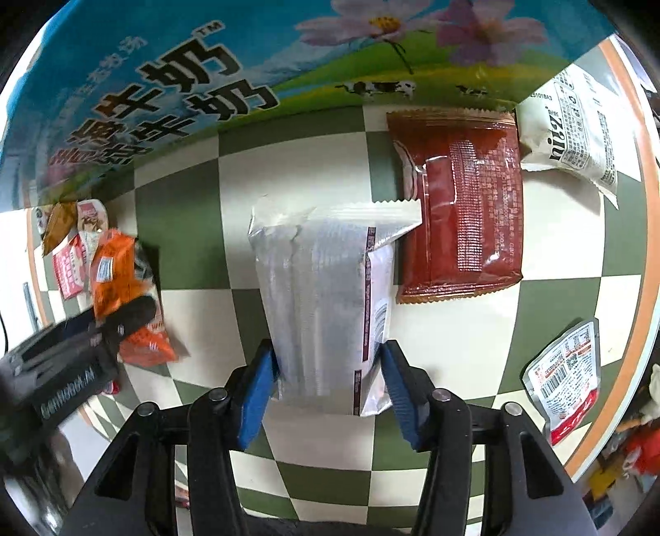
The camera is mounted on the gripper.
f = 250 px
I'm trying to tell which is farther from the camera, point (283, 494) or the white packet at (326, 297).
point (283, 494)
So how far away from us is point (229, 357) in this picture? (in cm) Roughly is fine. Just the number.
14
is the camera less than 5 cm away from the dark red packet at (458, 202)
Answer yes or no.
no
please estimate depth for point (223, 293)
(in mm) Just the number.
132
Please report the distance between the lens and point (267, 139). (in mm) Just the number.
108
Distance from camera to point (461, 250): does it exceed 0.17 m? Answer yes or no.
no
